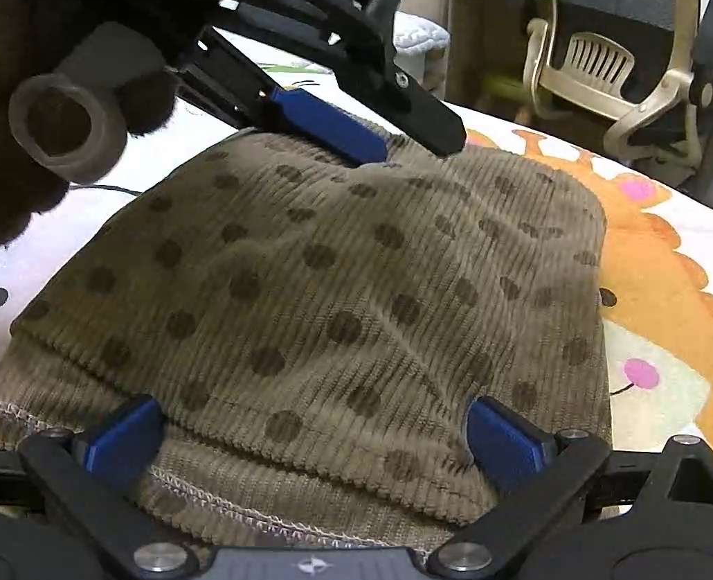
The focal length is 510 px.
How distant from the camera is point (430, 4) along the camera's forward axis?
1278mm

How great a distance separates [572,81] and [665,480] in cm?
123.8

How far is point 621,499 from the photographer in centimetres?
8.1

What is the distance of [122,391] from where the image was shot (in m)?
0.11

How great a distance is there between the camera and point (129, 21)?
14.3cm

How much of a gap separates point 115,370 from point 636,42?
1276 millimetres

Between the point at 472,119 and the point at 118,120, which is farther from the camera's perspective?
the point at 472,119

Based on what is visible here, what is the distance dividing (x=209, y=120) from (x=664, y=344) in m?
0.37

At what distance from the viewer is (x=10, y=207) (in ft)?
0.45

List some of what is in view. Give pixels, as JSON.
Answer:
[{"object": "beige mesh-backed office chair", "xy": [632, 23]}]

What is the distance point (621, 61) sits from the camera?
39.10 inches

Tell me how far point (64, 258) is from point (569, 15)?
1331mm

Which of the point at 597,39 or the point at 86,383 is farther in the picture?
the point at 597,39

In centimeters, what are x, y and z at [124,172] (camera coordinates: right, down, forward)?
(-15.7, -8.1, 32.6)

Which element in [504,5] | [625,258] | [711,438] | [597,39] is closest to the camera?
[711,438]

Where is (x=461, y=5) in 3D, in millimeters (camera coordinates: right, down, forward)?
(326, -834, 1364)

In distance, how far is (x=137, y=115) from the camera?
15.8 cm

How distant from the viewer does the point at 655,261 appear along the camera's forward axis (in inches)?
10.37
